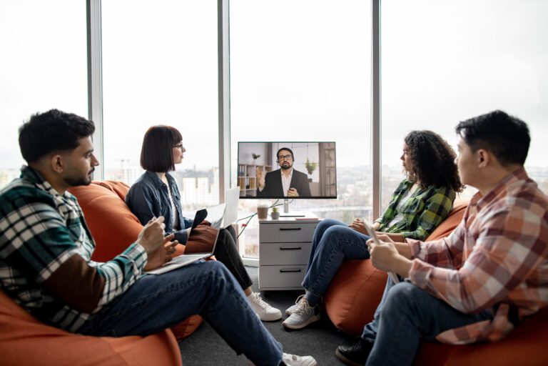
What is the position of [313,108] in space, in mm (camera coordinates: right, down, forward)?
(355, -668, 3275)

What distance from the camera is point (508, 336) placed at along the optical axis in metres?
1.13

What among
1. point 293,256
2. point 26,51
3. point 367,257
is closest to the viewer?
point 367,257

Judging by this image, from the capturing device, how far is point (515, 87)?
93.3 inches

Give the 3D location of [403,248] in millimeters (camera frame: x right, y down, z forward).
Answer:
(547, 276, 1542)

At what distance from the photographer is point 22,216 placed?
1.04 metres

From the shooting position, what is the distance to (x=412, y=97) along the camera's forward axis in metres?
2.95

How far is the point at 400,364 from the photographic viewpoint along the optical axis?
3.73 ft

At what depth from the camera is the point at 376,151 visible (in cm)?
312

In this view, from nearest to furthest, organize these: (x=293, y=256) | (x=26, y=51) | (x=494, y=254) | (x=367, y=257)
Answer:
1. (x=494, y=254)
2. (x=367, y=257)
3. (x=293, y=256)
4. (x=26, y=51)

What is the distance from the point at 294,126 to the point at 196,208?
121cm

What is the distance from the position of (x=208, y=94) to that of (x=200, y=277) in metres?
2.44

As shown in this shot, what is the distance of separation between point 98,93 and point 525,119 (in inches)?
140

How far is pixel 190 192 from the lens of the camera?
3.50 meters

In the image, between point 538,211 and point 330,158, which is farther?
point 330,158

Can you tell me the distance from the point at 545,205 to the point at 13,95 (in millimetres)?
3760

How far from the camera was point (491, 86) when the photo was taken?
2492 mm

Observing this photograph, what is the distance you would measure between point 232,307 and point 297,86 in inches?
94.8

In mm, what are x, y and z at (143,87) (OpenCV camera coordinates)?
(-1252, -911, 3494)

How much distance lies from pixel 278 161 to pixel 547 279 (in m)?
2.06

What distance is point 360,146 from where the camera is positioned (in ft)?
10.5

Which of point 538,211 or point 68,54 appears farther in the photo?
point 68,54

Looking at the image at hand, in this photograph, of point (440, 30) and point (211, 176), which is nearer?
point (440, 30)
